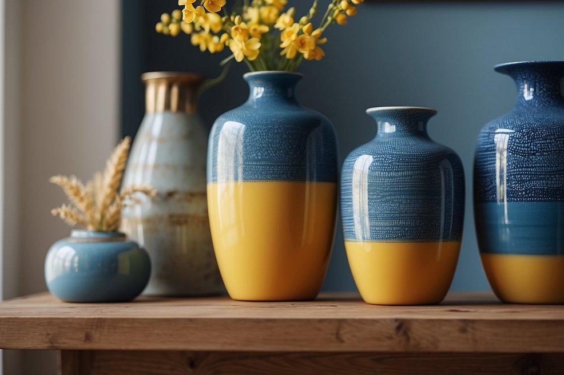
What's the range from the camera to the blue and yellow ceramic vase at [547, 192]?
about 126.2 cm
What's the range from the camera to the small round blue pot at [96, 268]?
about 130.3 cm
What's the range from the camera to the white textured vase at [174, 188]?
about 141.9 cm
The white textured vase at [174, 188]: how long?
about 30.3 cm
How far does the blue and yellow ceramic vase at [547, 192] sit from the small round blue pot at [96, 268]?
about 55.9 cm
